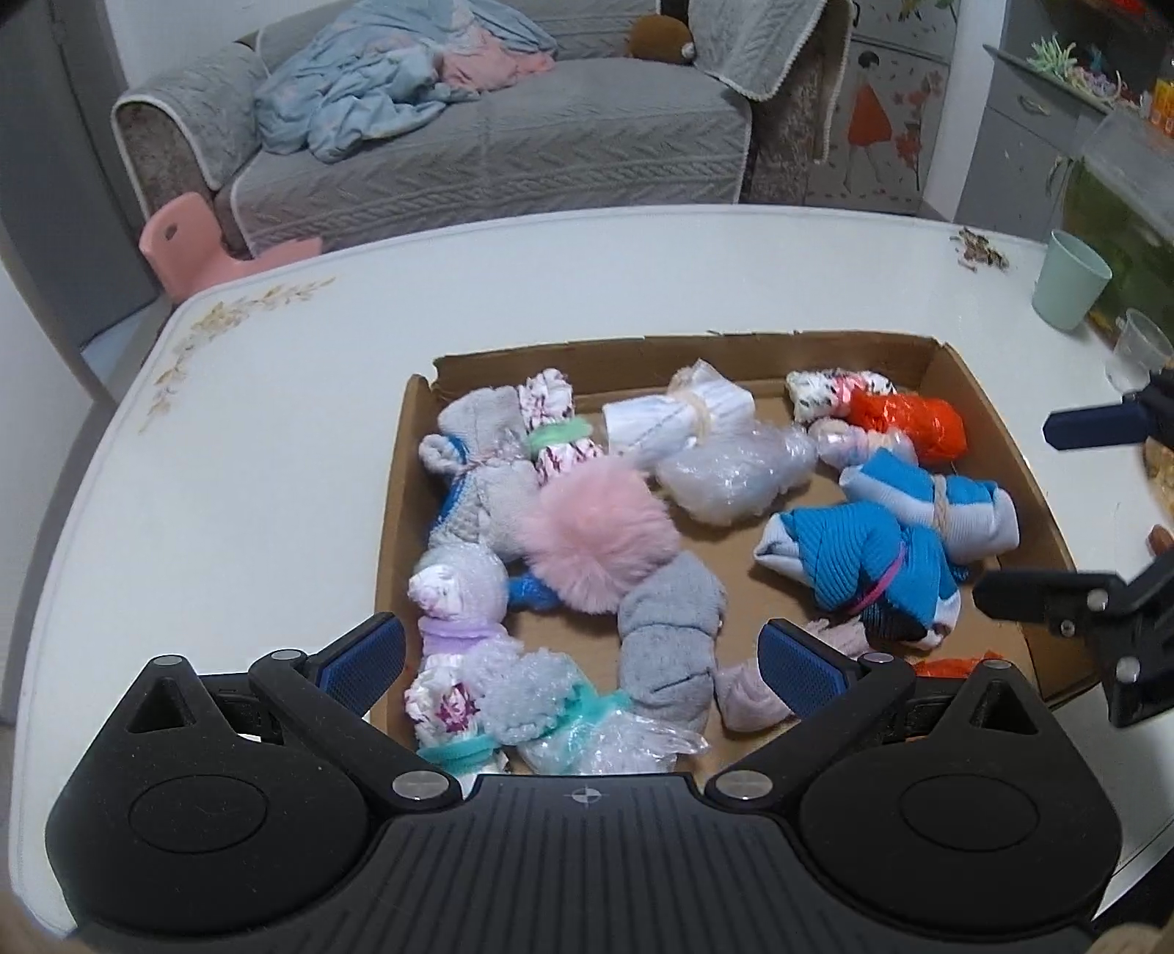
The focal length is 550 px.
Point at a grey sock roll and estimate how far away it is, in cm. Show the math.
Location: (670, 621)
Edge pixels: (618, 631), (713, 644)
Apparent size = sqrt((713 - 618)**2 + (644 - 631)**2) = 96 px
Physical size ~ 3.9 cm
Depth = focal length * physical size / apparent size = 550 * 3.9 / 96 = 22.3 cm
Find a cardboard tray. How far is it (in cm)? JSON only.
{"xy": [605, 372], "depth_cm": 29.6}
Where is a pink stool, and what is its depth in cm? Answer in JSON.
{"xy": [189, 233], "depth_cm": 81.4}
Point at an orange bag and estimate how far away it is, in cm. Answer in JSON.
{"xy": [935, 428], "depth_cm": 26.0}
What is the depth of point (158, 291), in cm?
88.7
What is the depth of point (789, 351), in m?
0.296
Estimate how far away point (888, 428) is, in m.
0.261
